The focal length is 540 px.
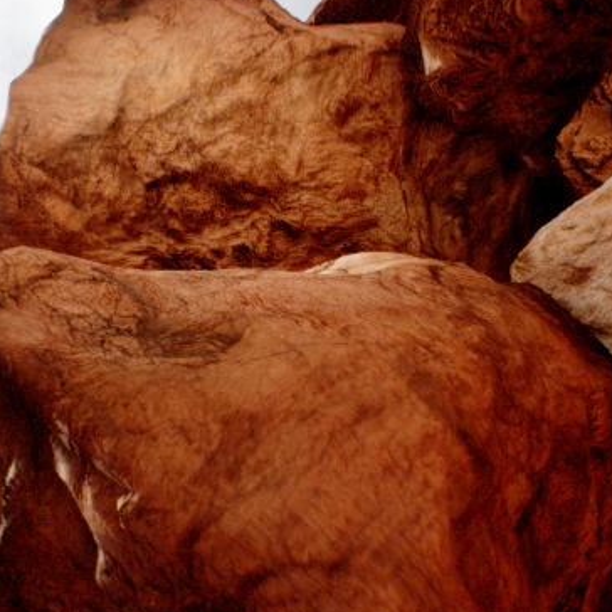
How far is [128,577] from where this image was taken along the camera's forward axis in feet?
13.7

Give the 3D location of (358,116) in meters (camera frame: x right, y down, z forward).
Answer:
(1.71, -6.32, 18.74)

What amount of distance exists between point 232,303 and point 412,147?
1486 centimetres

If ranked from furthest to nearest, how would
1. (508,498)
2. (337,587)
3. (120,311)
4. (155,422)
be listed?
(120,311) > (508,498) > (155,422) > (337,587)

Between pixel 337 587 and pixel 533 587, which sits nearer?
pixel 337 587

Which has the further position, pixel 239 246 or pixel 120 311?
pixel 239 246

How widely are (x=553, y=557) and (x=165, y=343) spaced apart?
457cm

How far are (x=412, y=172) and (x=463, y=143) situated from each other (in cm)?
224

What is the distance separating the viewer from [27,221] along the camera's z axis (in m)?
18.5

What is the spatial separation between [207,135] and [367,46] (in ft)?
23.1

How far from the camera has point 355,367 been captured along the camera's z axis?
4.95 meters

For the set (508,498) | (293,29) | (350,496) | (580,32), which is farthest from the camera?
(293,29)

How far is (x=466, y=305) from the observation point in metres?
7.15

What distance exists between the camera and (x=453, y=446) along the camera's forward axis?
4.63m

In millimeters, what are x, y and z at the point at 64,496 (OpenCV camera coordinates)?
(-2309, 1825, 4875)

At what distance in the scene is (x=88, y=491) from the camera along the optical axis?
433cm

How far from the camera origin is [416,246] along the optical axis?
739 inches

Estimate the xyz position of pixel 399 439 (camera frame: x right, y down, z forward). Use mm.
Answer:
(772, 1135, 4537)

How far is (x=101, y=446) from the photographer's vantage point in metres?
4.24

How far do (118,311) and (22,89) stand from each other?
1618cm

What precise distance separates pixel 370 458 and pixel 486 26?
1730 cm

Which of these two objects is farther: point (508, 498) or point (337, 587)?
point (508, 498)

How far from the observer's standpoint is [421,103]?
65.2ft
